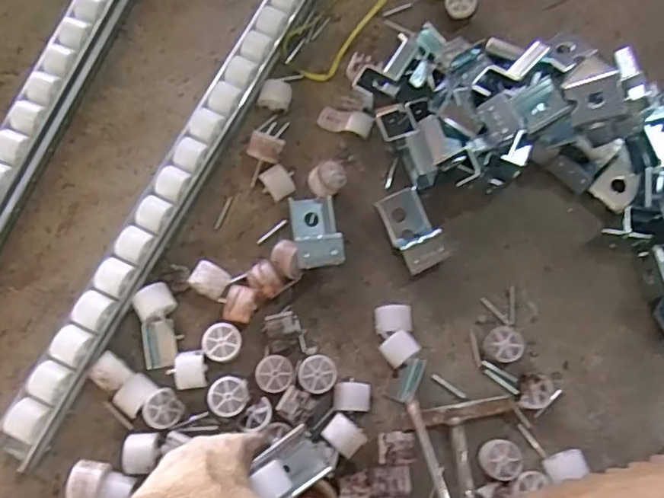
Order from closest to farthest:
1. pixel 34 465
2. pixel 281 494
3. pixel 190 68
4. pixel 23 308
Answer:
1. pixel 281 494
2. pixel 34 465
3. pixel 23 308
4. pixel 190 68

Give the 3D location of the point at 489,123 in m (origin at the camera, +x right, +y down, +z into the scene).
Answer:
(0.157, -0.125, 0.560)

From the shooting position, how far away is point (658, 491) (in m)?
0.45

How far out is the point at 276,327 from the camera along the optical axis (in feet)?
1.78

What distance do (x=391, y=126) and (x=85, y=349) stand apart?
1.239ft

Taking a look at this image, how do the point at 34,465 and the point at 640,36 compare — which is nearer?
the point at 34,465

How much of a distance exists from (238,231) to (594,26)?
1.611 ft

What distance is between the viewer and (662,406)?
547 millimetres

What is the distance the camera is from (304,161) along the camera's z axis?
0.61 metres

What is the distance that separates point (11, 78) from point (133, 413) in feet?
1.32

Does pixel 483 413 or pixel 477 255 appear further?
pixel 477 255

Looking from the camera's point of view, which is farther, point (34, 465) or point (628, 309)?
point (628, 309)

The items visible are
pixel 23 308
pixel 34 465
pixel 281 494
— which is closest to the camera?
pixel 281 494

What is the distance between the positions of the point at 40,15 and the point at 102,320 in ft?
1.26

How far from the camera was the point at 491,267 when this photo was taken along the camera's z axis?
58.6cm

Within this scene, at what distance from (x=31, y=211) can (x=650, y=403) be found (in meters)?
0.65

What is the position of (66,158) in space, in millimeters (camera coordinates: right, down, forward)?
(-286, -98, 605)

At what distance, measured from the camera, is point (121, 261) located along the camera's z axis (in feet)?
1.74

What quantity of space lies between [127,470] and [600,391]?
1.479 feet

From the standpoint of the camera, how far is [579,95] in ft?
1.78

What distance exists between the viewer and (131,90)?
630 mm

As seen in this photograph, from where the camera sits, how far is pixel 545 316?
573 millimetres

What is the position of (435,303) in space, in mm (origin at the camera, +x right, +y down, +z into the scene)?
(105, 55, 572)
